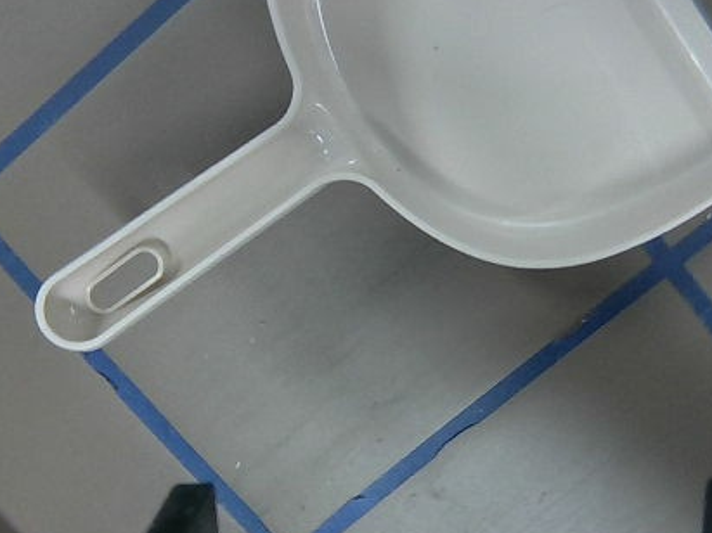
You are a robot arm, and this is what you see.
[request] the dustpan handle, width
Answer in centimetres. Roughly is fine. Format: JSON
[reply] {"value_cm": 3}
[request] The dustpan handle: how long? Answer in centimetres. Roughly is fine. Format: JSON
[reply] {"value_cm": 12}
